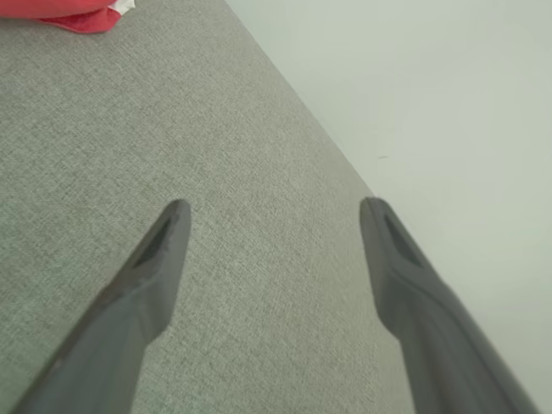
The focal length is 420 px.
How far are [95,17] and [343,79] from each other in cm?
45.7

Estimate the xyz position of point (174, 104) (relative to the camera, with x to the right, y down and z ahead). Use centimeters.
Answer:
(-6.2, -6.3, 24.8)

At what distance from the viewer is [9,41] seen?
0.179 m

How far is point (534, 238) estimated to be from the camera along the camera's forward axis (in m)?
0.720

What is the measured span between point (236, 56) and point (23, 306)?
10.85 inches

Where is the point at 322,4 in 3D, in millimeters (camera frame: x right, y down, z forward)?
(65, -282, 564)

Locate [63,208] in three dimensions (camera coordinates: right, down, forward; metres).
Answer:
(-0.089, 0.000, 0.169)

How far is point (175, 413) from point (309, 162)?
244 mm

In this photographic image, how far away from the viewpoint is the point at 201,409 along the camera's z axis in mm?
184

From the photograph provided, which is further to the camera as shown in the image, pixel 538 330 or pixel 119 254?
pixel 538 330

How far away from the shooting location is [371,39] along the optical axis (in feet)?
1.905

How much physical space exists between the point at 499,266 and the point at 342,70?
0.471 metres

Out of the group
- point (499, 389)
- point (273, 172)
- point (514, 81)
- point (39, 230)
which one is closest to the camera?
point (499, 389)

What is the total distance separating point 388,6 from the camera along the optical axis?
0.554 meters

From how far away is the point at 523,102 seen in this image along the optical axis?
596 millimetres

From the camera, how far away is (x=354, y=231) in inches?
14.80

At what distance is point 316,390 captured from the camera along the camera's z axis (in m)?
0.244

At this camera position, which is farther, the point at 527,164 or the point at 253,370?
the point at 527,164

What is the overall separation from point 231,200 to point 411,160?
49.7cm

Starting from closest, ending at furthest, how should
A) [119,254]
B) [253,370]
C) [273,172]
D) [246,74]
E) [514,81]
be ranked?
1. [119,254]
2. [253,370]
3. [273,172]
4. [246,74]
5. [514,81]

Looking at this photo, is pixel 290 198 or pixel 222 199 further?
pixel 290 198

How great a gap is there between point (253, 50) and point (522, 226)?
1.876 feet

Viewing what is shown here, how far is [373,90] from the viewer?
0.619 meters
